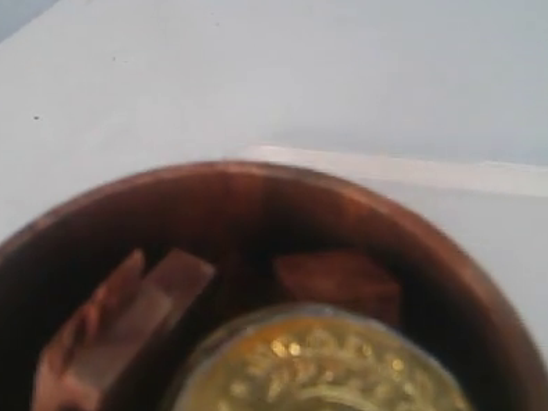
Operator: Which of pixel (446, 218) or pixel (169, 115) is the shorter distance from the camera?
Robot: pixel (446, 218)
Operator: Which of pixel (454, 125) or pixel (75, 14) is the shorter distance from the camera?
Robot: pixel (454, 125)
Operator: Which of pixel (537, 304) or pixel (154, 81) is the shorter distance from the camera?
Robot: pixel (537, 304)
